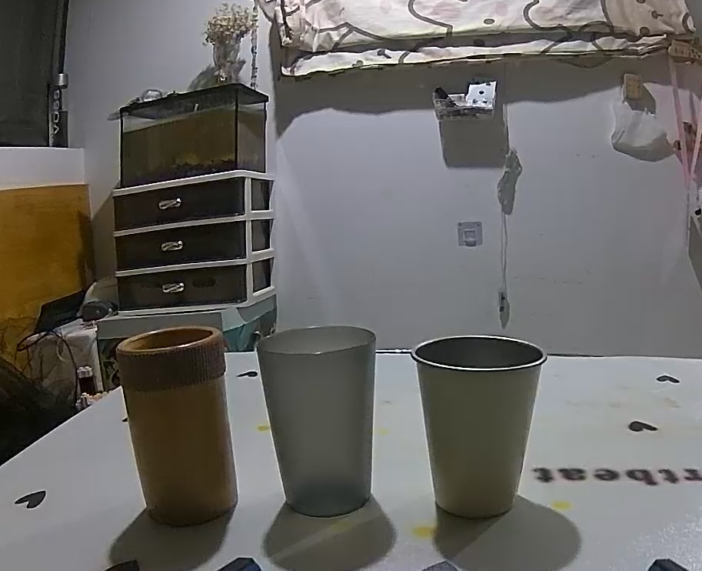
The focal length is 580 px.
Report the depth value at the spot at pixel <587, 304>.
126.2 cm
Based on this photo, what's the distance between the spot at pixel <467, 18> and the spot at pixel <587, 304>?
72.8 cm
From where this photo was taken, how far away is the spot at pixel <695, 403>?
51.1 cm
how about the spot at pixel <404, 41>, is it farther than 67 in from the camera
No
